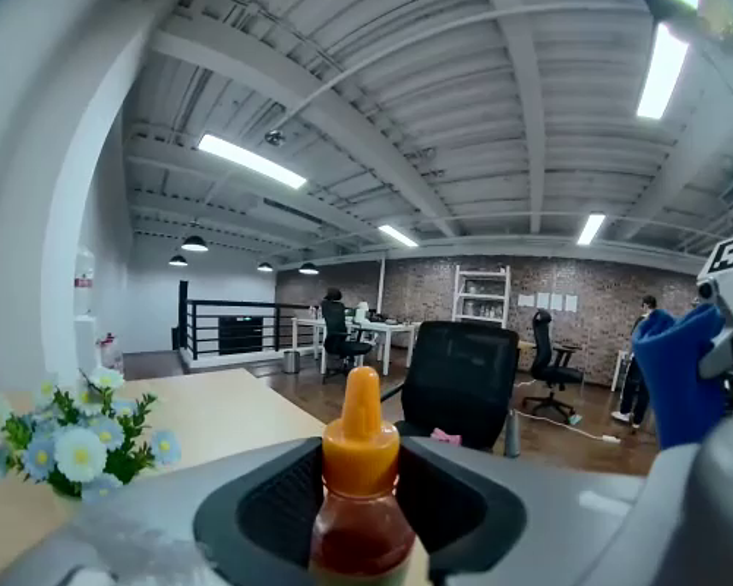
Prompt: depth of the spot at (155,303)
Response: Around 161.8 in.

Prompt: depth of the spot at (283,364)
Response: Around 128.4 in.

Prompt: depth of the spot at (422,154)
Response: Around 102.7 in.

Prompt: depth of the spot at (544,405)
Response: Around 80.7 in.

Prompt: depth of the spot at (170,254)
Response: Around 174.1 in.

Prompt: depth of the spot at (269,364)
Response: Around 125.7 in.

